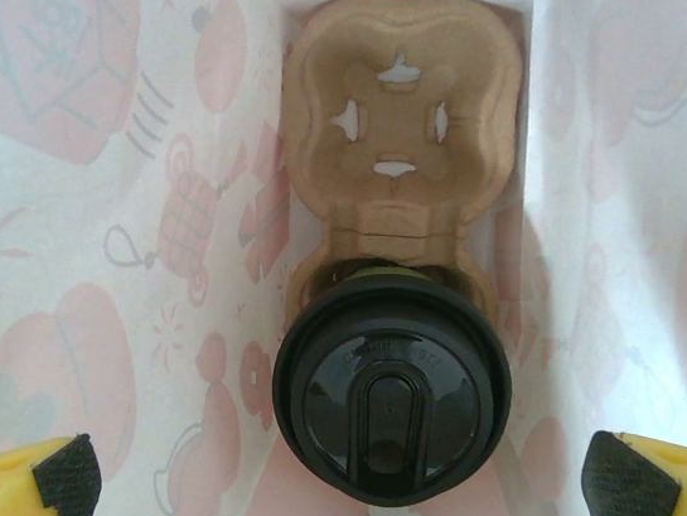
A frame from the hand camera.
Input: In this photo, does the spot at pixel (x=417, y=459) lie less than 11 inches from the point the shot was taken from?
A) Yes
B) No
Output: A)
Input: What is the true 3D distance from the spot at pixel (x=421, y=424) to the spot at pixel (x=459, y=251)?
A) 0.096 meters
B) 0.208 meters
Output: A)
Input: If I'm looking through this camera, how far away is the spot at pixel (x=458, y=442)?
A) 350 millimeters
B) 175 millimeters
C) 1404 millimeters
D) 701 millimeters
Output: B)
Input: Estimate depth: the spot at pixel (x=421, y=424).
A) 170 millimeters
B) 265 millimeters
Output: A)
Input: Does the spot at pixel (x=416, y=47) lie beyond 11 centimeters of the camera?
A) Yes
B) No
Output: A)
